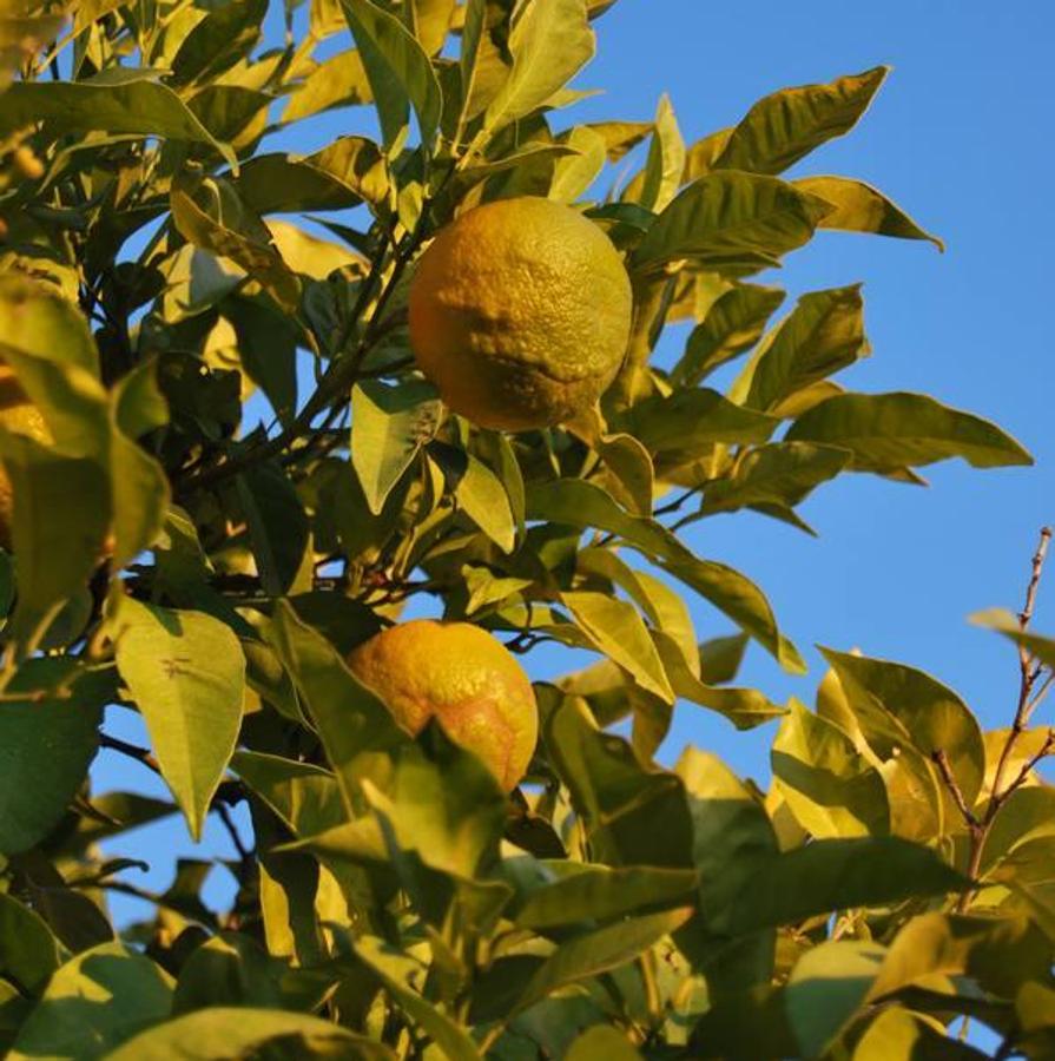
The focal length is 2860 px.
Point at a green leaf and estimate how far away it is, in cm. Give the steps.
Location: (666, 554)
Edge pixels: (539, 483), (803, 665)
Size in pixels = √((803 - 539)² + (665 - 483)²) = 321 px
Actual size ≈ 10.2 cm
Depth = focal length × actual size / size in pixels = 2860 × 10.2 / 321 = 90.9 cm
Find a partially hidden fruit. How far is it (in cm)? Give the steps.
Location: (521, 314)
Edge pixels: (505, 429), (535, 198)
Size in pixels = √((535 - 505)² + (429 - 198)²) = 233 px
Actual size ≈ 6.9 cm
Depth = focal length × actual size / size in pixels = 2860 × 6.9 / 233 = 84.7 cm
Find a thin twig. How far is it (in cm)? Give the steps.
Location: (232, 831)
Edge pixels: (216, 799), (249, 863)
Size in pixels = √((249 - 216)² + (863 - 799)²) = 72 px
Actual size ≈ 2.7 cm
Depth = focal length × actual size / size in pixels = 2860 × 2.7 / 72 = 107.3 cm
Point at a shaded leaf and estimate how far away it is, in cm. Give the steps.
Location: (730, 225)
Edge pixels: (638, 244), (829, 206)
Size in pixels = √((829 - 638)² + (244 - 206)²) = 195 px
Actual size ≈ 6.1 cm
Depth = focal length × actual size / size in pixels = 2860 × 6.1 / 195 = 89.5 cm
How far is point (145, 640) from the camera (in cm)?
79.4
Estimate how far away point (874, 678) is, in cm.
82.5
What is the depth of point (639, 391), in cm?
97.5
